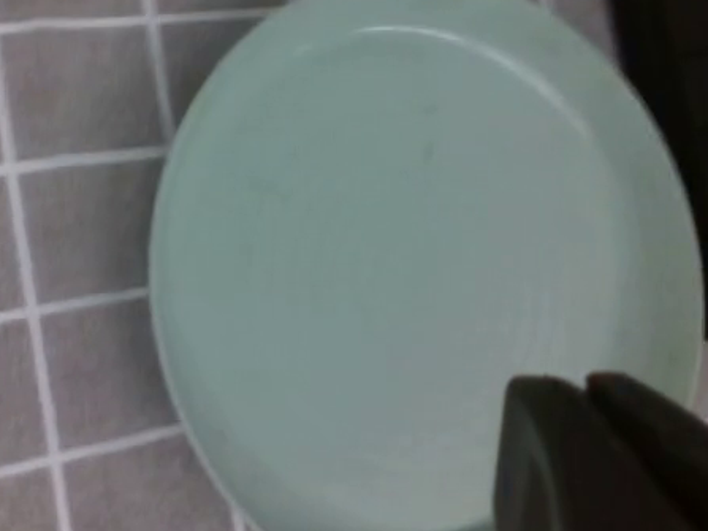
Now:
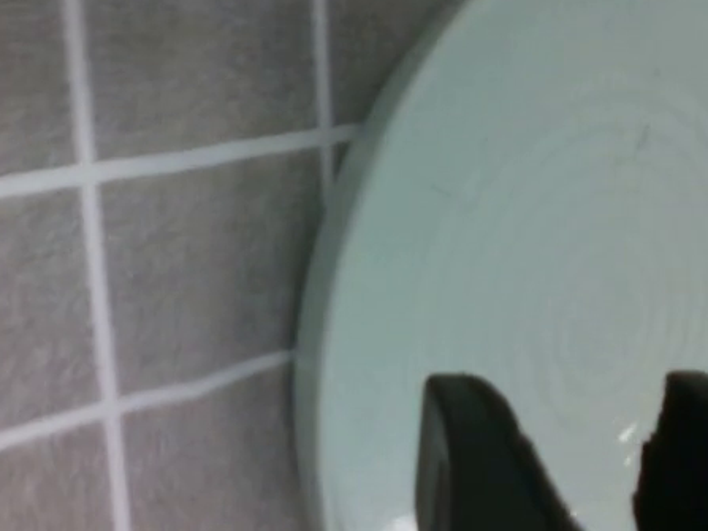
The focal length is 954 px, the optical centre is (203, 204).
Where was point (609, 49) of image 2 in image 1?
[385, 95]
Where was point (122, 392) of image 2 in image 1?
[39, 301]
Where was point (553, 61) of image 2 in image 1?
[340, 103]
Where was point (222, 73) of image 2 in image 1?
[96, 111]
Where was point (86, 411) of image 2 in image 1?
[16, 311]
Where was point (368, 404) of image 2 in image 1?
[221, 326]
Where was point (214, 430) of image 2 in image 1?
[105, 332]
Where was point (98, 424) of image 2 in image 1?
[25, 320]
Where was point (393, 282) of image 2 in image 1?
[232, 244]
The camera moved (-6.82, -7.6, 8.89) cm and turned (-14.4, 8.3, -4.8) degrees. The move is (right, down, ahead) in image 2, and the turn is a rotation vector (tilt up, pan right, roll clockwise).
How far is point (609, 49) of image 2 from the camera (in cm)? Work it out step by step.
Same point in image 1: (385, 95)
Lens distortion: small
Without the rotation = (385, 95) rotated by (14.4, -8.3, 4.8) degrees = (270, -145)
Shift in x = 270 − 609 = -339 px
Pixels from centre = 270 − 203 = 67 px
Depth = (focal length × move right − pixels from centre × move ahead) / shift = (954 × (-6.82) − 67 × 8.89) / (-339) = (-6506.28 − 595.63) / (-339) = -7101.91 / (-339) = 20.9 cm
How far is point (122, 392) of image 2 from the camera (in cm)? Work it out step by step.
Same point in image 1: (39, 301)
Lens distortion: small
Without the rotation = (39, 301) rotated by (14.4, -8.3, 4.8) degrees = (-108, 38)
Shift in y = 38 − 392 = -354 px
Pixels from centre = 38 − 204 = -166 px
Depth = (focal length × move down − pixels from centre × move ahead) / shift = (954 × (-7.6) − (-166) × 8.89) / (-354) = (-7250.4 − (-1475.74)) / (-354) = -5774.66 / (-354) = 16.3 cm
